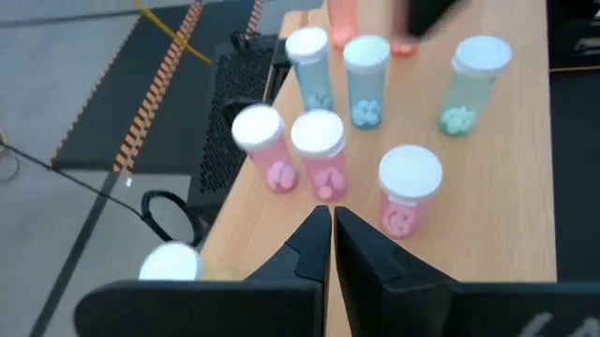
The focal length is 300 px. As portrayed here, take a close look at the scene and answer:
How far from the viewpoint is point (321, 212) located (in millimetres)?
101

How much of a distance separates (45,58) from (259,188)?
2.897 meters

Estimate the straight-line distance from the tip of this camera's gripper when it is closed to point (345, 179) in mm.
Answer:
91

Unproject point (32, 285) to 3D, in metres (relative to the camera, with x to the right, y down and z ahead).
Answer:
(-1.189, 0.500, 1.324)

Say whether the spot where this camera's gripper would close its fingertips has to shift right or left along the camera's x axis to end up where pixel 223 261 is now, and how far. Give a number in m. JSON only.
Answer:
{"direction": "left", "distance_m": 0.059}

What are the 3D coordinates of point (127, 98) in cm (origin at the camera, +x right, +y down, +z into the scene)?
(-106.3, -44.3, 182.7)

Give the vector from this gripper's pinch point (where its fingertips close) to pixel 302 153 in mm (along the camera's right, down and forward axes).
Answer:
(-10, -28, 40)

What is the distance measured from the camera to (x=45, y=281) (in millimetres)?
1323

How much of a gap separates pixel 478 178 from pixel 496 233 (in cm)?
3.6

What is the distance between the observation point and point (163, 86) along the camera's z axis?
1818 millimetres

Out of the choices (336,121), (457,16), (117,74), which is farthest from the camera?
(117,74)

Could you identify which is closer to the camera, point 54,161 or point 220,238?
point 220,238

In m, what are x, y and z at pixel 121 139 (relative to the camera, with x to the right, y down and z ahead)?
(-0.996, -0.175, 1.659)

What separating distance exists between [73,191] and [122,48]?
1.129m

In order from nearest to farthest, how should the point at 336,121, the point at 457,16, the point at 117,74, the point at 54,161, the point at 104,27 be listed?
the point at 336,121
the point at 457,16
the point at 54,161
the point at 117,74
the point at 104,27

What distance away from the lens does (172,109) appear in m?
1.705

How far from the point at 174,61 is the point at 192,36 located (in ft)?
0.856

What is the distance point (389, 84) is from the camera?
0.240 meters

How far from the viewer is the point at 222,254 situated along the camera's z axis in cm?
19.2

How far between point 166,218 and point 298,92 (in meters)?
1.260

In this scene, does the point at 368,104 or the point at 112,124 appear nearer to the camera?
the point at 368,104

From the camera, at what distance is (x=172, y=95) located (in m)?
1.760

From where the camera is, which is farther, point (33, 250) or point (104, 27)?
point (104, 27)

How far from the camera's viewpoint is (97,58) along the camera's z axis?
211.6 cm

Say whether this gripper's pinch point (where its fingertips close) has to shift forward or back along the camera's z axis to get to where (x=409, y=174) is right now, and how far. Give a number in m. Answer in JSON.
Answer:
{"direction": "forward", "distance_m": 0.022}

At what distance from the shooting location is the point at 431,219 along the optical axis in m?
0.180

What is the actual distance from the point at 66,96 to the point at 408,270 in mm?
2509
